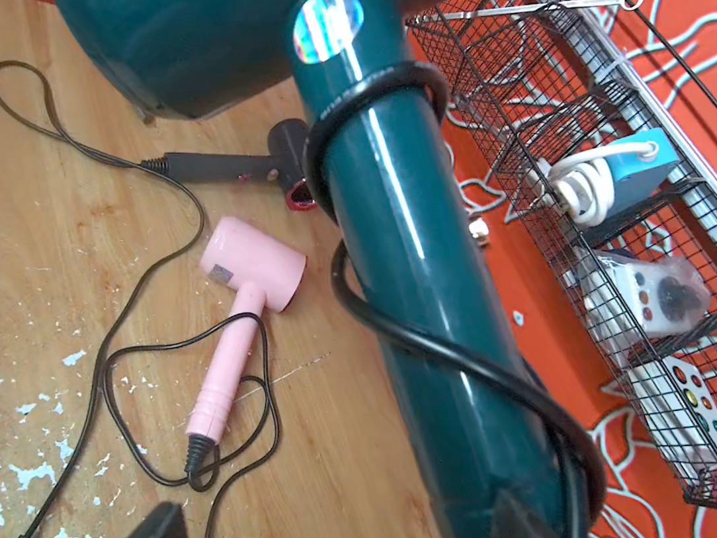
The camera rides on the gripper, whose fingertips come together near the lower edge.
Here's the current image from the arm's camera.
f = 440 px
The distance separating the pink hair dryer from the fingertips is 42.6 cm.
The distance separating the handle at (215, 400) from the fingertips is 36.2 cm.
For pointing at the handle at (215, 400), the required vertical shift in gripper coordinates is down.
